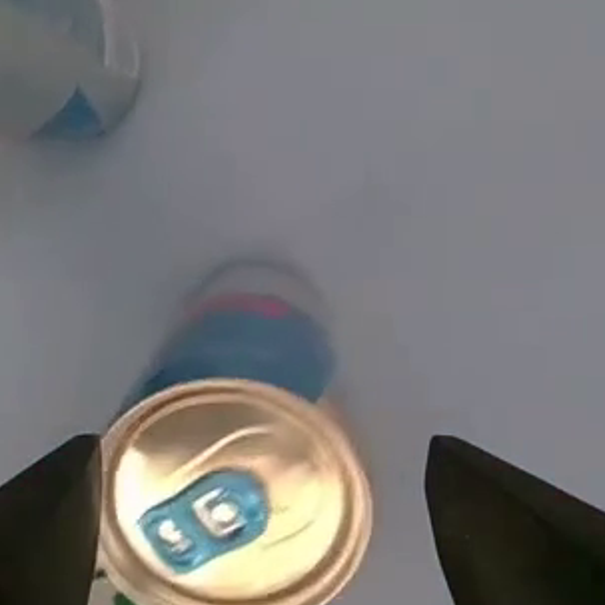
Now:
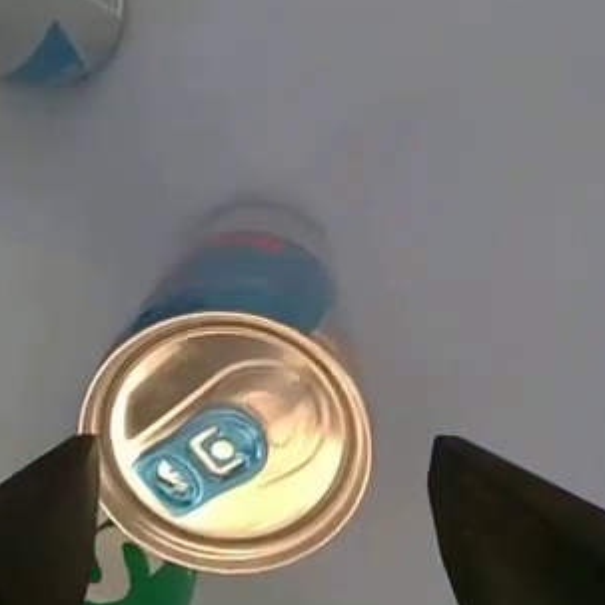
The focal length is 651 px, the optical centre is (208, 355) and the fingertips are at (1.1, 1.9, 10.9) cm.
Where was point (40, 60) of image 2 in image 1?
[60, 119]
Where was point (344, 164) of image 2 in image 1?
[344, 230]
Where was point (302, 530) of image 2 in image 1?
[301, 591]
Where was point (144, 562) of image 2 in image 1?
out of view
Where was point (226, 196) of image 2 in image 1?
[228, 254]
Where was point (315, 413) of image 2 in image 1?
[316, 479]
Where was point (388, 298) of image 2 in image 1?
[386, 362]
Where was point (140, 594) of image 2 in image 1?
out of view
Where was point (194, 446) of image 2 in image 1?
[197, 508]
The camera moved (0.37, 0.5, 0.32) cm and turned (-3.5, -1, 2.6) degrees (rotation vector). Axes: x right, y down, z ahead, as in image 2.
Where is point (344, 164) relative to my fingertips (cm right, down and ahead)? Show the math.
Same point in image 1: (344, 230)
Lens distortion: small
With the camera's turn undone = (344, 230) rotated by (3.5, 1, -2.6) degrees = (351, 181)
Parallax in y = 181 - 164 = 17 px
Pixels from centre = 181 - 355 = -174 px
Depth = (focal length * move down - pixels from centre * move ahead) / parallax = (651 * 0.5 - (-174) * 0.32) / 17 = (325.5 - (-55.68)) / 17 = 381.18 / 17 = 22.4 cm
Right of the camera = (x - centre x) * depth / focal length = (344 - 208) * 22.4 / 651 = 4.7 cm
Down from the camera = (y - centre y) * depth / focal length = (164 - 355) * 22.4 / 651 = -6.6 cm
Offset = (right, down, depth) - fingertips = (4.7, -6.6, 22.4) - (1.1, 1.9, 10.9) = (3.6, -8.5, 11.5) cm
Between the fingers? no
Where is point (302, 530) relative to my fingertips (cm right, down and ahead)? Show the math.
Same point in image 1: (301, 591)
Lens distortion: small
With the camera's turn undone = (301, 591) rotated by (3.5, 1, -2.6) degrees = (320, 543)
Parallax in x = 320 - 302 = 18 px
Pixels from centre = 320 - 208 = 112 px
Depth = (focal length * move right - pixels from centre * move ahead) / parallax = (651 * 0.37 - 112 * 0.32) / 18 = (240.87 - 35.84) / 18 = 205.03 / 18 = 11.4 cm
Right of the camera = (x - centre x) * depth / focal length = (302 - 208) * 11.4 / 651 = 1.6 cm
Down from the camera = (y - centre y) * depth / focal length = (530 - 355) * 11.4 / 651 = 3.1 cm
Offset = (right, down, depth) - fingertips = (1.6, 3.1, 11.4) - (1.1, 1.9, 10.9) = (0.5, 1.2, 0.5) cm
Between the fingers? maybe
